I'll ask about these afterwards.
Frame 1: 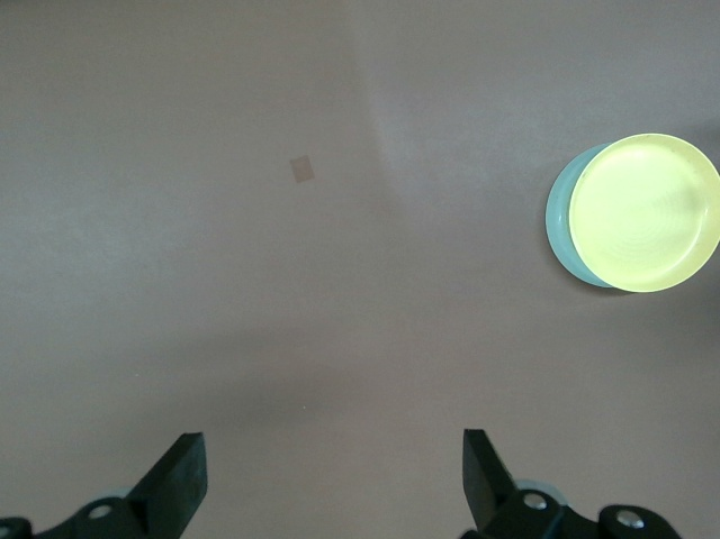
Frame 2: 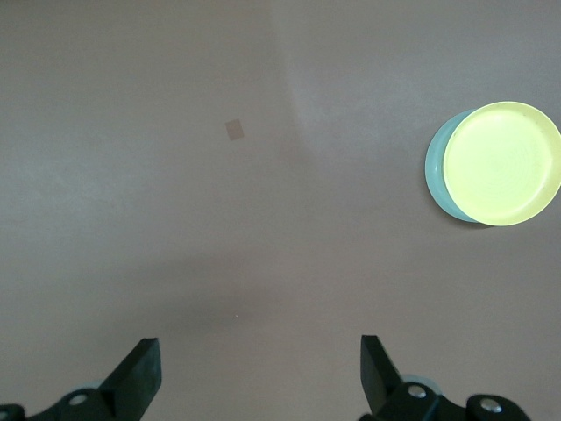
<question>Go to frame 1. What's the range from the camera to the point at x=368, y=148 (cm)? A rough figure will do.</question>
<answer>53 cm</answer>
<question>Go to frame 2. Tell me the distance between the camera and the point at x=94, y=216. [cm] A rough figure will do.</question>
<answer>55 cm</answer>
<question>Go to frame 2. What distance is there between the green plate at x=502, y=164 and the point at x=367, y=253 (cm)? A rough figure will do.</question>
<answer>25 cm</answer>
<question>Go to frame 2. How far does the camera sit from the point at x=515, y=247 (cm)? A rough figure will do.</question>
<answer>55 cm</answer>
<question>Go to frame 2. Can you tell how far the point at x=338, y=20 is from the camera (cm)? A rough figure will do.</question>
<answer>52 cm</answer>
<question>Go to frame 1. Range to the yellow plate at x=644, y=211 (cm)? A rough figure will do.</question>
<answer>52 cm</answer>
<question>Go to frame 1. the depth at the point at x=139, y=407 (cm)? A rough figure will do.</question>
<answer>57 cm</answer>
